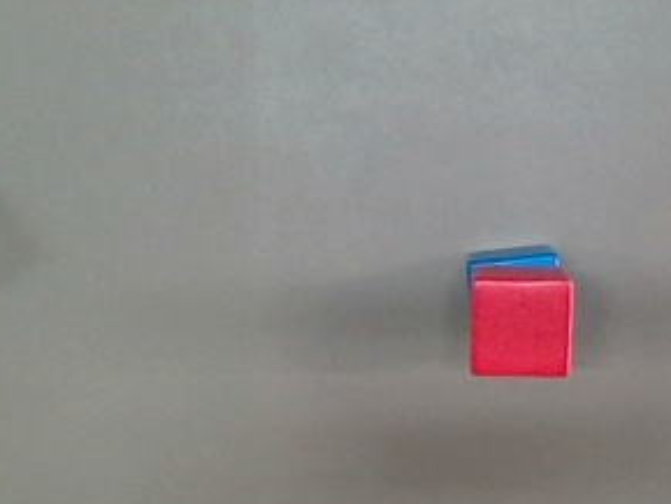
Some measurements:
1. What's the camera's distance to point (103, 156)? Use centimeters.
55.1 centimeters
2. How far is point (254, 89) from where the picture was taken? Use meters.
0.533 meters
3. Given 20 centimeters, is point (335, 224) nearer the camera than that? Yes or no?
no
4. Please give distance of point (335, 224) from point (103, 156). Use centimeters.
14.1 centimeters
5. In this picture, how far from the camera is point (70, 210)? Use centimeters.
55.9 centimeters
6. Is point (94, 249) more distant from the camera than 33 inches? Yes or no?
no
